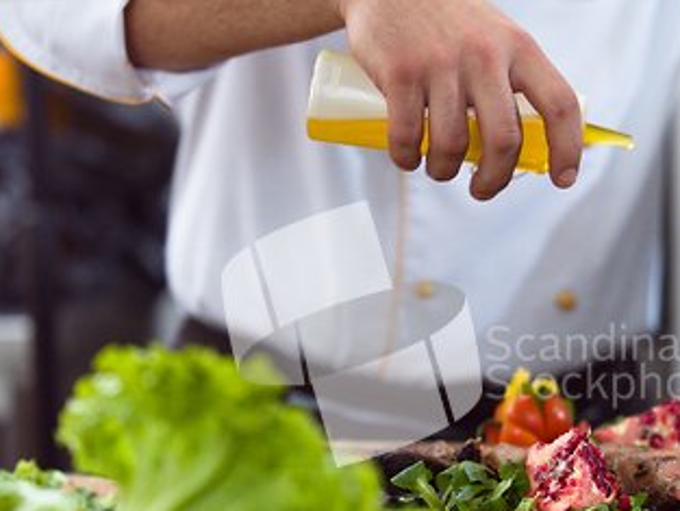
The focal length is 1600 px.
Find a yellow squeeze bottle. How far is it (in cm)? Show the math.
Pixel: (368, 116)
Edge pixels: (311, 98), (628, 146)
Span in pixels = sqrt((628 - 311)^2 + (146 - 98)^2) = 321 px
Actual span ≈ 19.7 cm
Distance = focal length * actual span / span in pixels = 1600 * 19.7 / 321 = 98.2 cm
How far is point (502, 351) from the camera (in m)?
1.350
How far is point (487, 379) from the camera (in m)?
1.335
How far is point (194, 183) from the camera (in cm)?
134.6
